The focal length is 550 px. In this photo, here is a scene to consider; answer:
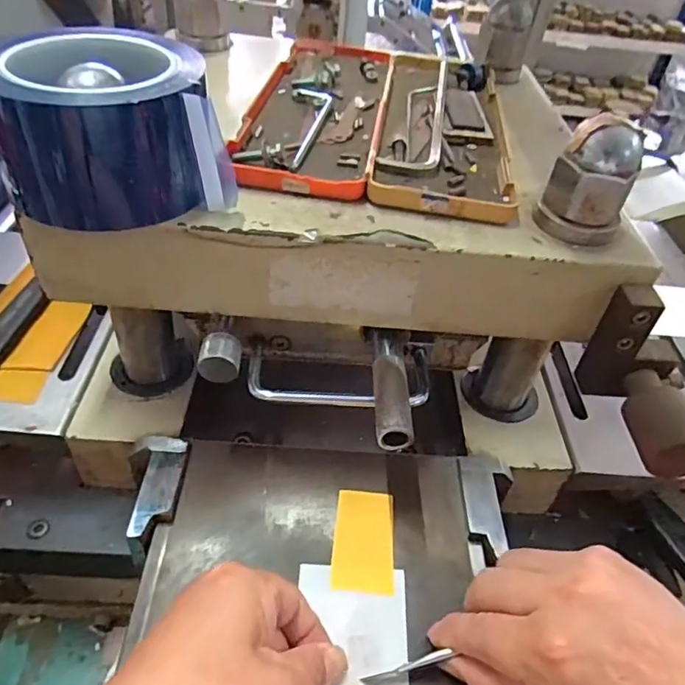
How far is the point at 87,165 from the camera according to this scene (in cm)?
27.9

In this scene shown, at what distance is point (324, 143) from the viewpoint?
365mm

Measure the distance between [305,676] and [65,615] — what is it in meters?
0.292

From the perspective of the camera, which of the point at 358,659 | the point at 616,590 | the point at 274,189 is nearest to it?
the point at 616,590

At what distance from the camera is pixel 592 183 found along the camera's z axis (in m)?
0.292

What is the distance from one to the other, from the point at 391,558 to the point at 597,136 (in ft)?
0.863

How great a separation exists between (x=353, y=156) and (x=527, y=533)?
1.000 ft

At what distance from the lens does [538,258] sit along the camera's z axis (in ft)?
0.985

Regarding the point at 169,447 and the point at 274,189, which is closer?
the point at 274,189

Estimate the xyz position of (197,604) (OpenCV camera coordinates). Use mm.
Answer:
(-61, 111, 233)

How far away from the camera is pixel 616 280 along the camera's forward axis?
1.006 ft

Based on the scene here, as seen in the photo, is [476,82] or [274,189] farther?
[476,82]

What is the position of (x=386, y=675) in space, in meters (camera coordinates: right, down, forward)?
(0.023, 0.172, 0.284)

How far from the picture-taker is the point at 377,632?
29.9 centimetres

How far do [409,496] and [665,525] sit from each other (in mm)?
217

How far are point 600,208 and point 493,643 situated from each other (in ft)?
0.748

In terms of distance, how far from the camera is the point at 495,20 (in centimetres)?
47.7

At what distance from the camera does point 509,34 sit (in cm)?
47.6

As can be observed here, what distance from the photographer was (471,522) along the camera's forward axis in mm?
341

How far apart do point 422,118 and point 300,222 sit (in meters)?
0.166

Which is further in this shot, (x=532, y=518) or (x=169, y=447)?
(x=532, y=518)

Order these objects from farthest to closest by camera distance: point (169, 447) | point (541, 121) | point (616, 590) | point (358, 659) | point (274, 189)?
point (541, 121), point (169, 447), point (274, 189), point (358, 659), point (616, 590)

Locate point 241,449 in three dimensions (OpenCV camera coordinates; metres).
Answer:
(-0.068, 0.072, 0.372)
